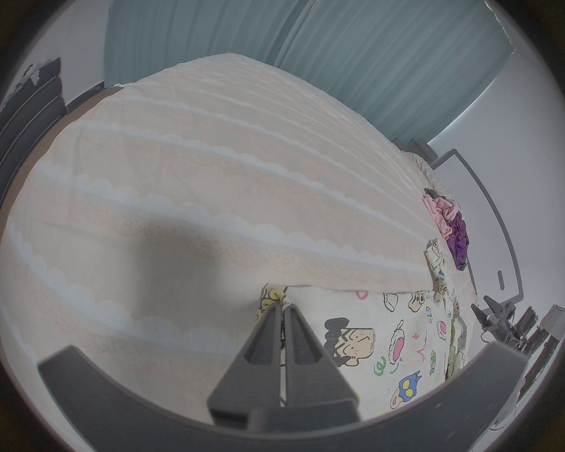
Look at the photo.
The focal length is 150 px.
Operator: What's the distance from my viewpoint to the surface at column 279, row 176, in inches?
Robot: 6.3 inches
Operator: How much further away from here is the surface at column 407, row 145 than the surface at column 182, row 218, in inches?
Robot: 49.1 inches
Operator: Of the surface at column 187, row 142 and the surface at column 175, row 337, which has the smaller depth?
Robot: the surface at column 175, row 337
Operator: Need depth of the surface at column 361, row 154 from the camera. Give it in inches.
Robot: 13.2 inches
Operator: Estimate the distance between the camera and the surface at column 213, row 136. Give it in inches.
Robot: 5.9 inches
Operator: Estimate the distance that separates the surface at column 279, row 176 and the surface at column 175, row 337. Give it in inches.
Robot: 6.4 inches
Operator: In three-dimensional space, how far apart are the surface at column 407, row 145 and the surface at column 182, row 218, in inches?
Robot: 85.9 inches
